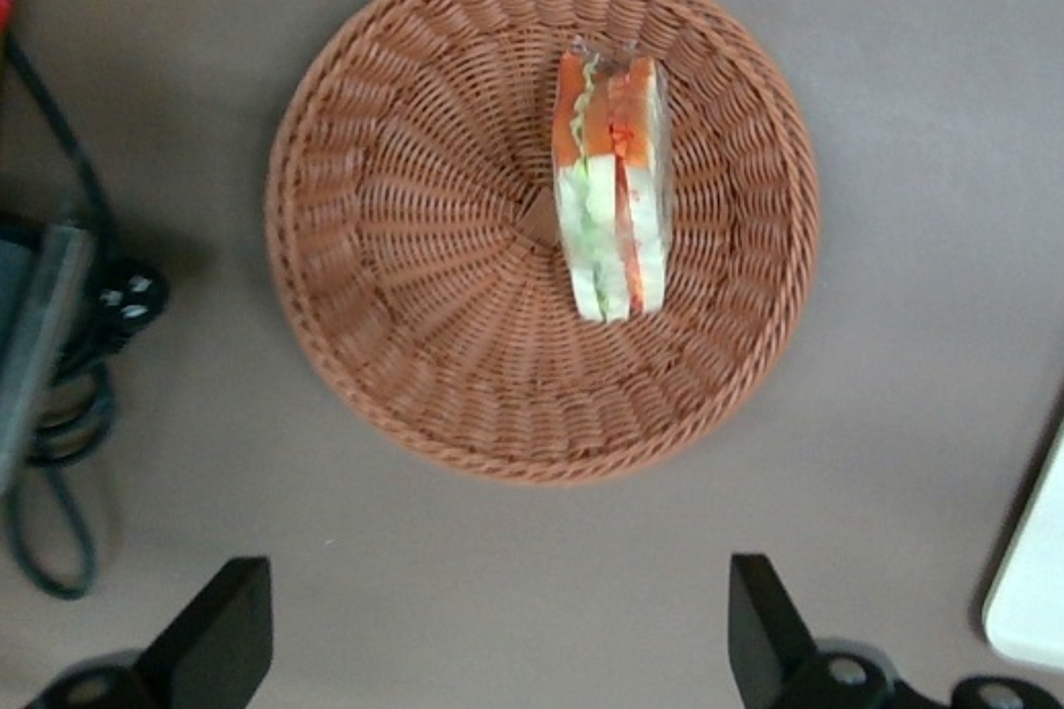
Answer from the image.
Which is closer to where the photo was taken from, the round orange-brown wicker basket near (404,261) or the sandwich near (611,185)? The sandwich, it seems.
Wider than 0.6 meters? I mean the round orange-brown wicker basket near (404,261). no
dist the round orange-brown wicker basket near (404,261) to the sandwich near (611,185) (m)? About 0.165 meters.
